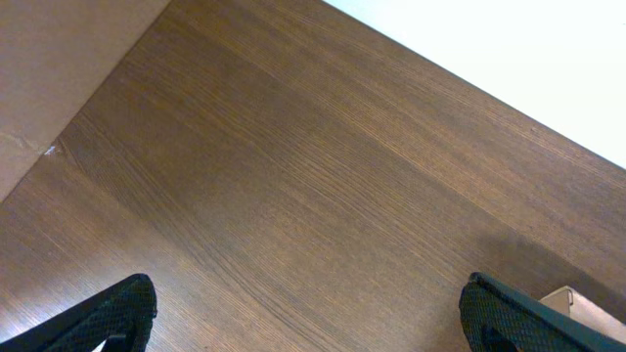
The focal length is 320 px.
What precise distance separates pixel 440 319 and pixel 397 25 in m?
0.41

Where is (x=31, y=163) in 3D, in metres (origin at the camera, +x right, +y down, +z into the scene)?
(-0.422, -0.020, 0.469)

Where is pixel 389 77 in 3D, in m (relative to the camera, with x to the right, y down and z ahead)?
(0.111, -0.146, 0.465)

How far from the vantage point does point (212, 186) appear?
44.8 centimetres

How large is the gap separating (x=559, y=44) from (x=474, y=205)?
205 mm

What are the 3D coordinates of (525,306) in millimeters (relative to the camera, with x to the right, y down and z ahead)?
(47, 29, 70)

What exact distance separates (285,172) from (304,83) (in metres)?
0.14

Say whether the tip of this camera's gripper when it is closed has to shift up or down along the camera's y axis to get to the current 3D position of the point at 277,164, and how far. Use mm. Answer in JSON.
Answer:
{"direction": "up", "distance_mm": 51}

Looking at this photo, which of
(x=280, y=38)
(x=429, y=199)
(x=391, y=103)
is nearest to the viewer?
(x=429, y=199)

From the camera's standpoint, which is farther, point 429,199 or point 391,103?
point 391,103

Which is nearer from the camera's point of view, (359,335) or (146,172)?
(359,335)

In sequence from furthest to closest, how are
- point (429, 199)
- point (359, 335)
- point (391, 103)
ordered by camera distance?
point (391, 103)
point (429, 199)
point (359, 335)

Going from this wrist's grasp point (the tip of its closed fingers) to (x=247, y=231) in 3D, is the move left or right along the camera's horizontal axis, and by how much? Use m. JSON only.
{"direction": "left", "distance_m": 0.089}

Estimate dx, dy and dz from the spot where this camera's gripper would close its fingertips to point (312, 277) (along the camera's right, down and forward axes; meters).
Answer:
(-0.002, 0.097, 0.320)

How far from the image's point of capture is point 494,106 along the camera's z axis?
1.467ft

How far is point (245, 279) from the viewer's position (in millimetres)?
420

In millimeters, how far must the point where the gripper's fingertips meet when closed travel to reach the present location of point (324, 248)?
332

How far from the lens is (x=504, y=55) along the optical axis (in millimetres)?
388

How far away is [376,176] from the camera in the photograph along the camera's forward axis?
1.434 ft

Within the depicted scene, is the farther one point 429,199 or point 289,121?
point 289,121

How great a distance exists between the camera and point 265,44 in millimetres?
489

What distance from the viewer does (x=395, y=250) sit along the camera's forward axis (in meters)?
0.41

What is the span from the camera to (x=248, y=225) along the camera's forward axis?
0.43 metres

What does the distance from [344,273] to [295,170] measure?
153 millimetres

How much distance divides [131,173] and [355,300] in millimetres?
362

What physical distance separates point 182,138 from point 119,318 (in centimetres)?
42.5

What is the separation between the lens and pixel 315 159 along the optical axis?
447 millimetres
